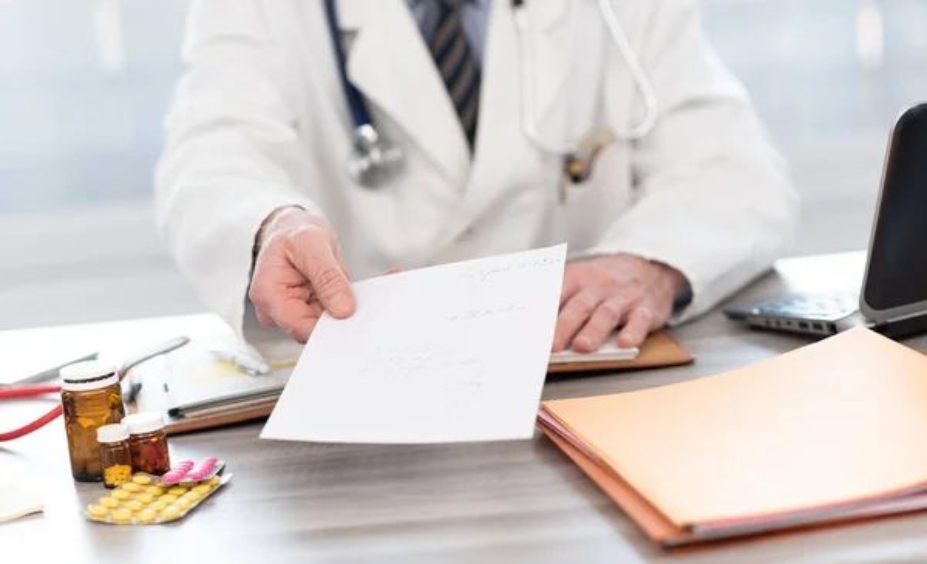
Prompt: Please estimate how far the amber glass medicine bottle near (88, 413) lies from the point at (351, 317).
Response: 0.22 m.

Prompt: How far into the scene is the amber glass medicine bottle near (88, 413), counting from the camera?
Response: 1.25 m.

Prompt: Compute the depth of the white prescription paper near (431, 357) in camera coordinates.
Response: 1.25 m.

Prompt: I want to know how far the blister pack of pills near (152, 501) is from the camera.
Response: 1.19 m.

